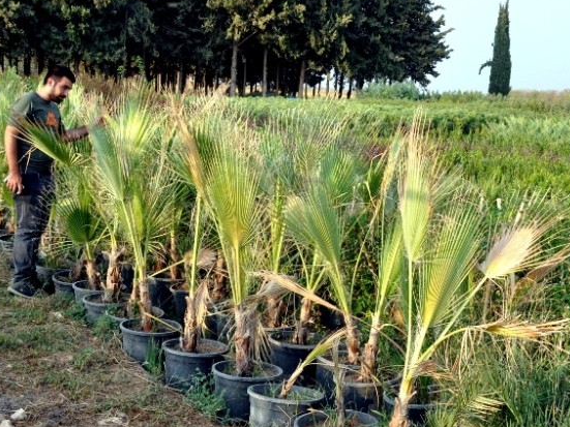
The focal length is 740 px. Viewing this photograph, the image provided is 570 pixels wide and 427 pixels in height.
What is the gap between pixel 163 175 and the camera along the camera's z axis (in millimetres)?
5004

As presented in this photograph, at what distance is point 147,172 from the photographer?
4972mm

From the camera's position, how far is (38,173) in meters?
6.55

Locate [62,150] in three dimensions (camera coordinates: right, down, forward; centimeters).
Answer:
(-154, -44, 535)

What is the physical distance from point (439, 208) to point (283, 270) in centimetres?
138

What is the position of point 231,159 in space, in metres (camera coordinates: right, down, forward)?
(-0.26, -0.27, 3.75)

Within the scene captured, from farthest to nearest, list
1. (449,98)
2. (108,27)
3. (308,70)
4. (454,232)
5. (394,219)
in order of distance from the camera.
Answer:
1. (308,70)
2. (108,27)
3. (449,98)
4. (394,219)
5. (454,232)

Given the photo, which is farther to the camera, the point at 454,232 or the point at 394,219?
the point at 394,219

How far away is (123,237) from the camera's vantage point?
554 centimetres

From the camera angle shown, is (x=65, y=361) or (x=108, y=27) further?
(x=108, y=27)

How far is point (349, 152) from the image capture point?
4.34m

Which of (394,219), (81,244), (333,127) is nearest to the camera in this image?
(394,219)

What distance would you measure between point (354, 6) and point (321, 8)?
2299 mm

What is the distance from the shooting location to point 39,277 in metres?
6.76

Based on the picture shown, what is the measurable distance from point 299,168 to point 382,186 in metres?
0.50

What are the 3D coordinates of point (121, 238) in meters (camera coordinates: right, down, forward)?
(-1.23, 0.19, 5.82)

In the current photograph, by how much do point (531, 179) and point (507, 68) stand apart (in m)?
44.2

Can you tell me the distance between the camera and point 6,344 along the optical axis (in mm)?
5158

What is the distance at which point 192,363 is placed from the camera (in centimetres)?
444

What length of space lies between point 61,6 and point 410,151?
32.7m

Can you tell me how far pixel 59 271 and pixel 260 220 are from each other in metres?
3.11

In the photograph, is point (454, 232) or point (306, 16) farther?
point (306, 16)

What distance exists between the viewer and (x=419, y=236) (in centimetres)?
291
